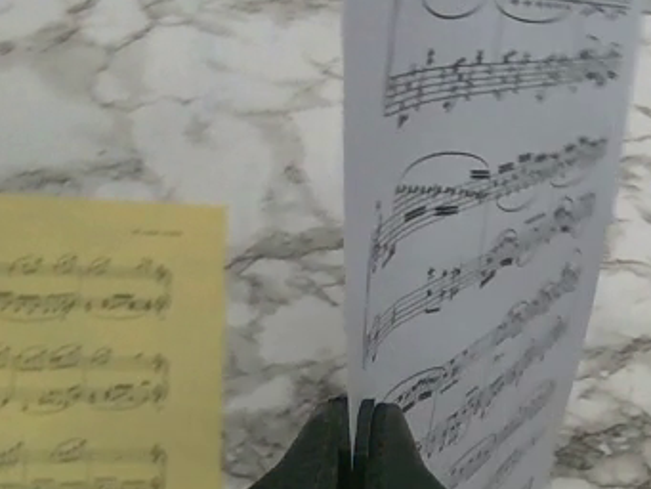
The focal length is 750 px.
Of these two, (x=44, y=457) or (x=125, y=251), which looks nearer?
(x=44, y=457)

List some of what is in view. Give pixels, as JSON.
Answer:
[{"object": "white sheet-music page", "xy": [497, 146]}]

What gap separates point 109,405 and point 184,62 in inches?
8.00

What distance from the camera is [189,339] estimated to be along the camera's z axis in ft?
1.392

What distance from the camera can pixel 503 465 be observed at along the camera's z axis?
0.683ft

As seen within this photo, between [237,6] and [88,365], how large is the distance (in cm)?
23.0

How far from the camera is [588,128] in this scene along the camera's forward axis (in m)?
0.186

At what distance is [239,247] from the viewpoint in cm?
44.1

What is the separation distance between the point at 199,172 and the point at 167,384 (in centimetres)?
12.3

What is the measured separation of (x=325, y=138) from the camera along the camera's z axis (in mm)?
465

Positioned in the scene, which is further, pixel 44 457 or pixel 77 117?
pixel 77 117

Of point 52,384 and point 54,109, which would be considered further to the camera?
point 54,109

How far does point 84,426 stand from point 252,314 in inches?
4.27

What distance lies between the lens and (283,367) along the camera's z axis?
0.428 meters

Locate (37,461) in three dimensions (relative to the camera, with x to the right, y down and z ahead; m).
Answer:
(-0.151, 0.114, 0.397)

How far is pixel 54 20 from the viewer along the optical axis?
455 mm

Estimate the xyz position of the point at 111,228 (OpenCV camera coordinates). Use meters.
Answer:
(-0.118, -0.008, 0.432)

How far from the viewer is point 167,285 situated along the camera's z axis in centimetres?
42.9
